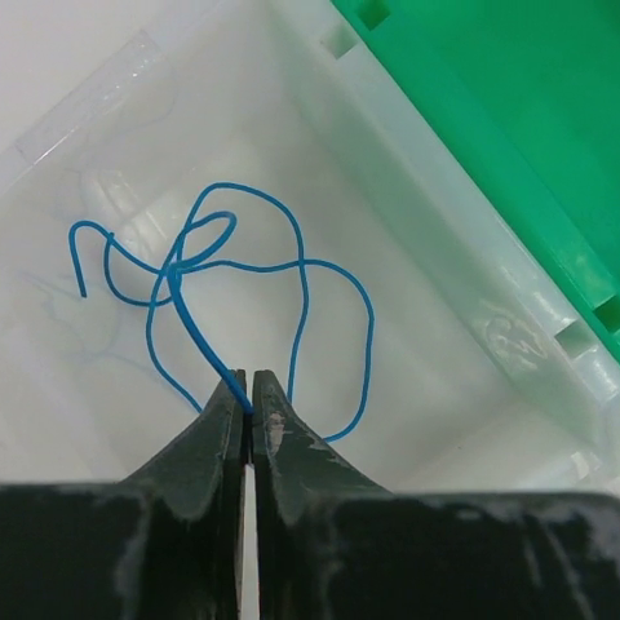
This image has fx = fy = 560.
The approach-axis offset between the TCP and the white bin near (247, 96) is 93 millimetres.
The green plastic bin near (609, 106) sits 161 millimetres from the gripper's fingertips.
